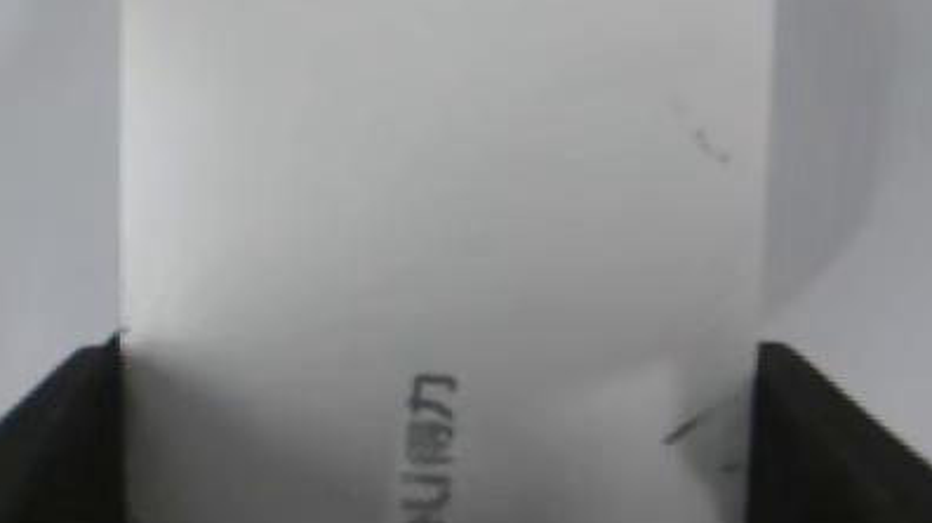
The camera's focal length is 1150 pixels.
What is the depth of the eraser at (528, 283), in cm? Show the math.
True span ≈ 5.8 cm
Edges: (123, 283), (761, 283)
Apparent span = 761 - 123 = 638 px
Distance = focal length · true span / apparent span = 1150 · 5.8 / 638 = 10.5 cm
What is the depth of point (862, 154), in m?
0.200
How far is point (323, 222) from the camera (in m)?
0.105
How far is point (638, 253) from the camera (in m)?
0.104
